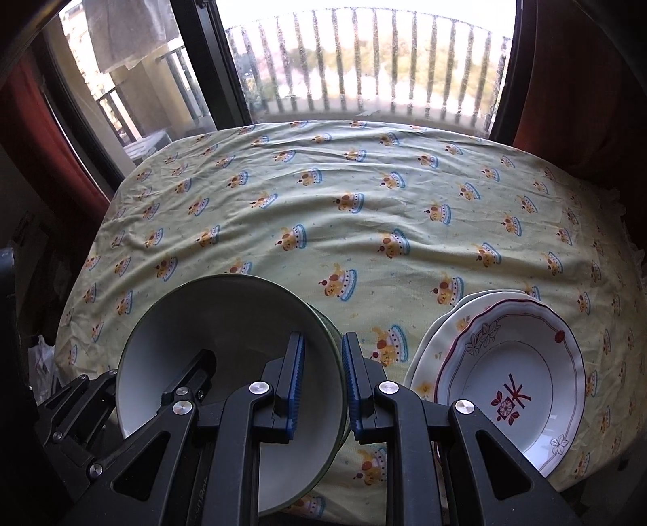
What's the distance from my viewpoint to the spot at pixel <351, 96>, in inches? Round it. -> 22 in
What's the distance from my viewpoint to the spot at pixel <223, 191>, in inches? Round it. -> 14 in
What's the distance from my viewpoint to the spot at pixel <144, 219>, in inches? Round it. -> 14 in
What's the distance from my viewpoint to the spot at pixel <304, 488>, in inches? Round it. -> 3 in
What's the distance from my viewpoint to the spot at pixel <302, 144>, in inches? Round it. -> 15 in
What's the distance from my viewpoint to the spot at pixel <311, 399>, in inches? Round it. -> 4 in
